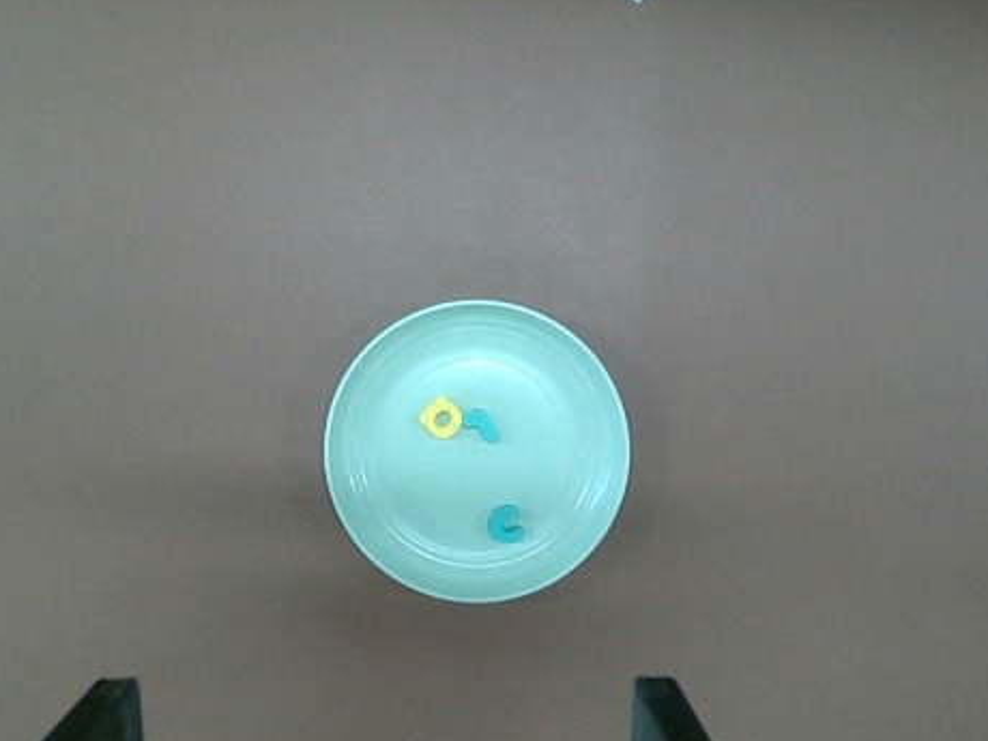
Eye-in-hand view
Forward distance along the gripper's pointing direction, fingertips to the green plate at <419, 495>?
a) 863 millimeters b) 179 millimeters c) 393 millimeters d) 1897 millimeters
c

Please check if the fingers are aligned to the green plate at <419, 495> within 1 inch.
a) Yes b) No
b

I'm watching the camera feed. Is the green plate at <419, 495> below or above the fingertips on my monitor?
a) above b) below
a

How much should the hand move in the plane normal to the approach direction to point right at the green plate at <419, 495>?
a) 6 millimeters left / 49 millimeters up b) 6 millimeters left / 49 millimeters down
b

